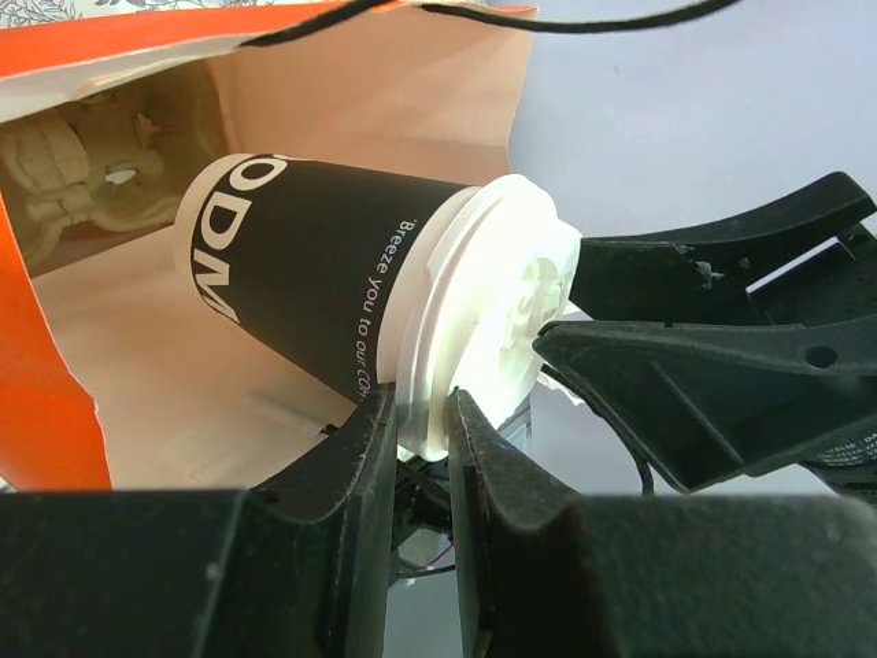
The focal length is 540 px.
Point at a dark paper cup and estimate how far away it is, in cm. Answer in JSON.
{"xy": [370, 274], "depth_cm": 14.2}
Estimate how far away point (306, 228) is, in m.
0.157
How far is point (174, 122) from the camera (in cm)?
34.9
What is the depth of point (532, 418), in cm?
88.5
